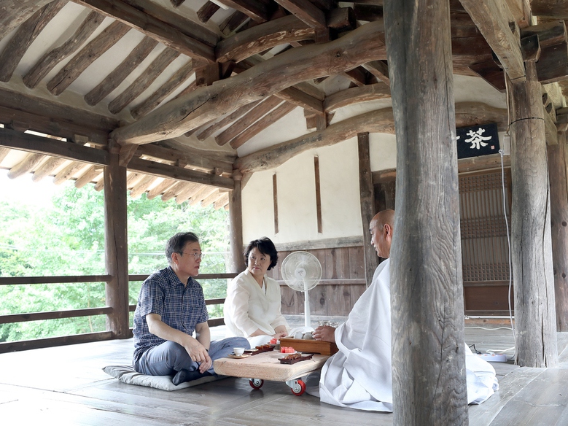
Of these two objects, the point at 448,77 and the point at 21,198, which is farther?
the point at 21,198

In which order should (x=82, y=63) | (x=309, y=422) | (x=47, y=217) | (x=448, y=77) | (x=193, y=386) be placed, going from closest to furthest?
(x=448, y=77), (x=309, y=422), (x=193, y=386), (x=82, y=63), (x=47, y=217)

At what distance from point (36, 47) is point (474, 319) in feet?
20.8

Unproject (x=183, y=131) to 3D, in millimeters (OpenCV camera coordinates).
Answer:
(-1234, -997, 6151)

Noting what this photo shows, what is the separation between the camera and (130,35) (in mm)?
5995

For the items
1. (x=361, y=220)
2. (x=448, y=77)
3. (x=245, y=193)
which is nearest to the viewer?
(x=448, y=77)

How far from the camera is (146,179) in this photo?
8.98 meters

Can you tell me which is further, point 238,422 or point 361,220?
point 361,220

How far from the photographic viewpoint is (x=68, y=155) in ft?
20.6

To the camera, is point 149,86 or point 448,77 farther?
point 149,86

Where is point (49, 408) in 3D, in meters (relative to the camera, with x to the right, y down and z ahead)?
(-1.36, 1.14, 2.93)

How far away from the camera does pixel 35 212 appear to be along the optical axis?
18.0 meters

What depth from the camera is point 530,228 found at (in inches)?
147

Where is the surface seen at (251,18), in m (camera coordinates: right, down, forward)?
(-0.39, -2.31, 5.94)

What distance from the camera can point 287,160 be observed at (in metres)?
8.63

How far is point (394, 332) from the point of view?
6.64 feet

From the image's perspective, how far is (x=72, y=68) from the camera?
5961 millimetres

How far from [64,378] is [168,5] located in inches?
154

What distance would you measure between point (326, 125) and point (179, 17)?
322 centimetres

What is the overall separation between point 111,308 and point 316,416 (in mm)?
4708

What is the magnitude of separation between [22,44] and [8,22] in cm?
290

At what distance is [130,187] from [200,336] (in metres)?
6.18

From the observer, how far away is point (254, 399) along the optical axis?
301cm
